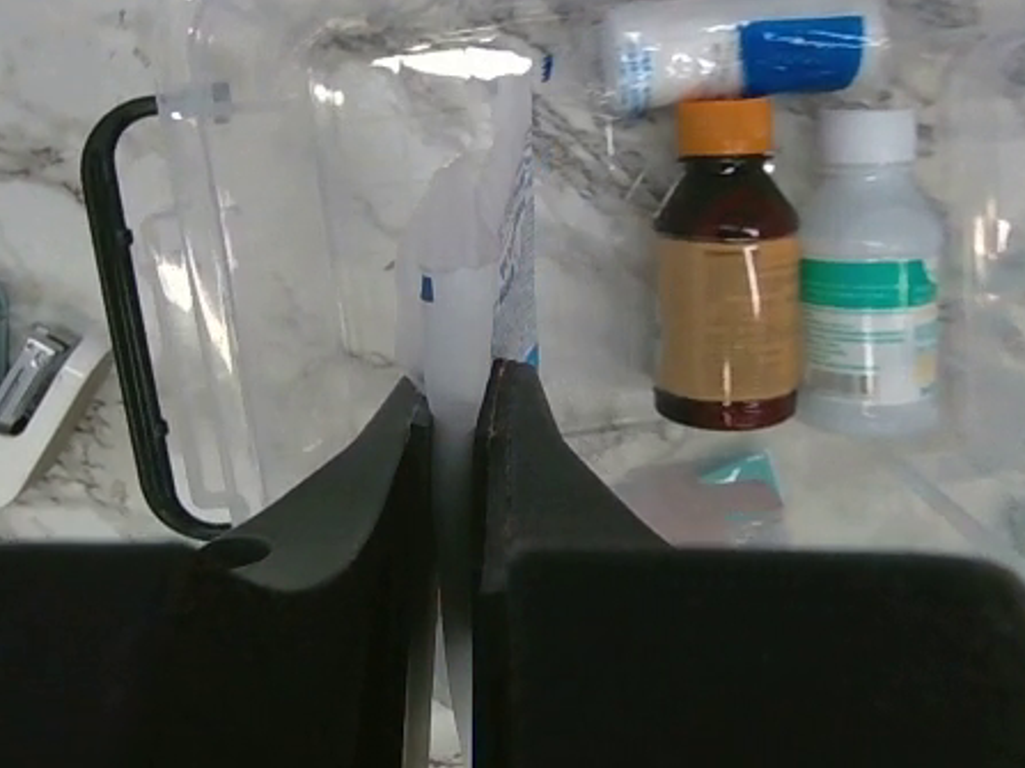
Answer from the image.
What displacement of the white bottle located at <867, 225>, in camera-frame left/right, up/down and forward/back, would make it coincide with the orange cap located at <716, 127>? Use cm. 4.5 to the left / 2.9 up / 0.2 back
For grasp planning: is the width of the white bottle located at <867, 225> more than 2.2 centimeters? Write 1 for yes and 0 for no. 1
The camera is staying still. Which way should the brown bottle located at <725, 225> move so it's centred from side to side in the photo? left
